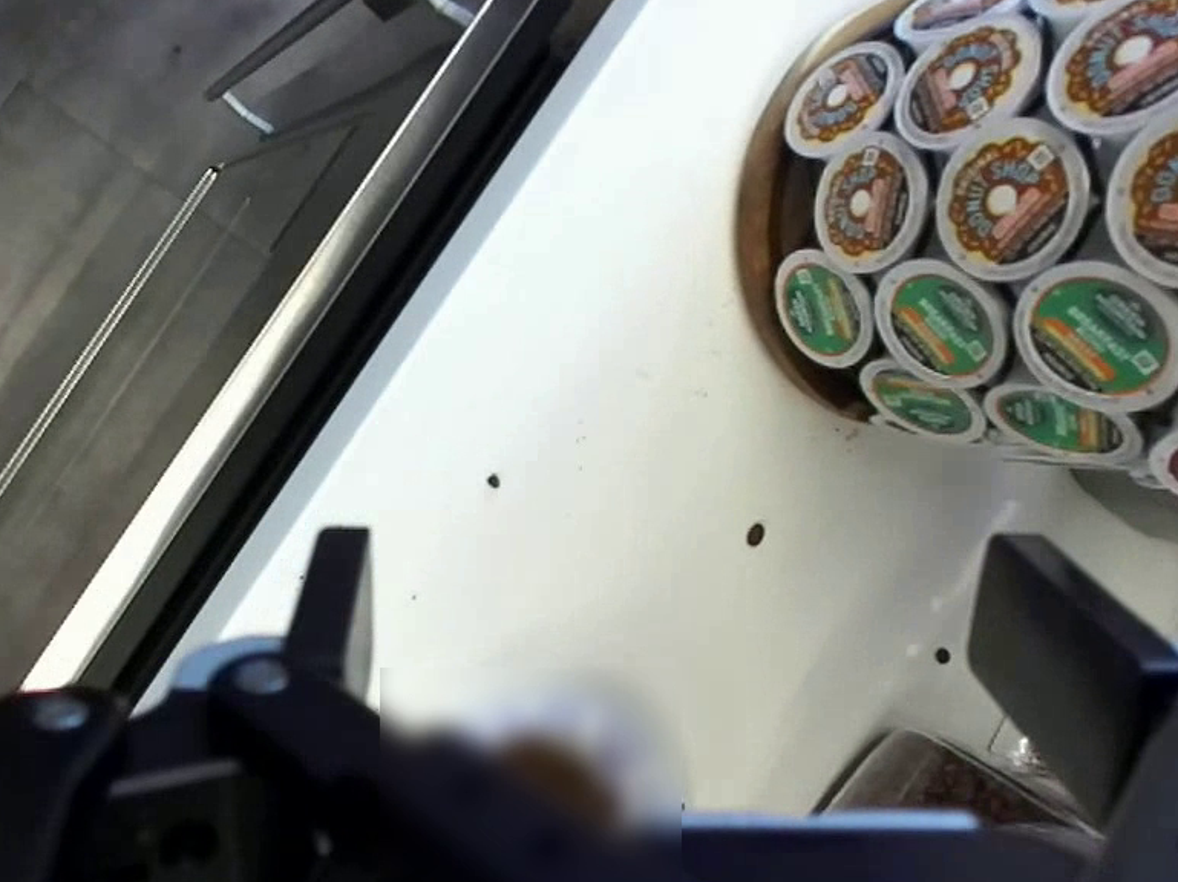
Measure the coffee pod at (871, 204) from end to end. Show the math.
True span ≈ 5.0 cm
Edge pixels: (871, 132), (871, 271)
Span in the image = 271 - 132 = 139 px
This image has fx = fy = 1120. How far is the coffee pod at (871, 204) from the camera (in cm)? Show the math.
Distance from the camera = focal length * true span / span in the image = 1120 * 5.0 / 139 = 40.3 cm
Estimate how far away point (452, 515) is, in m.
0.464
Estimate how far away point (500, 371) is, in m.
0.461
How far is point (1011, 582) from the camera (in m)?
0.149
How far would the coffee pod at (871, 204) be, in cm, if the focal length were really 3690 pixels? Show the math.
Distance from the camera = focal length * true span / span in the image = 3690 * 5.0 / 139 = 132.7 cm
